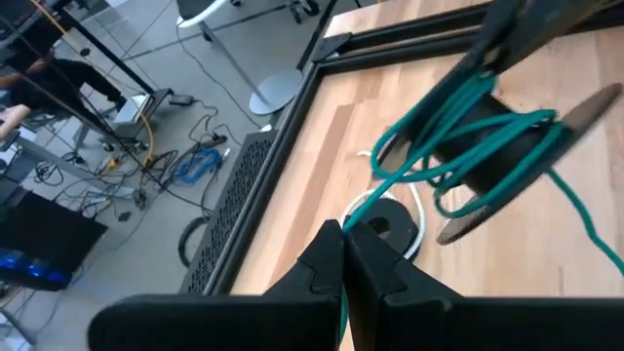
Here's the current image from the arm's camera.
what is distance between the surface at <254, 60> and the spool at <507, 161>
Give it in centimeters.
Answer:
243.0 centimeters
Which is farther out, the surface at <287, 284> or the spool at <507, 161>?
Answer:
the spool at <507, 161>
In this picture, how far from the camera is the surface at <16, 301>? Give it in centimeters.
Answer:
215.7 centimeters
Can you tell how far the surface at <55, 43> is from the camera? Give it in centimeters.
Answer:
196.2 centimeters
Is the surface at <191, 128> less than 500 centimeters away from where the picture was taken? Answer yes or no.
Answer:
yes
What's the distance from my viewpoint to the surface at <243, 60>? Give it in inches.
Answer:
95.9 inches
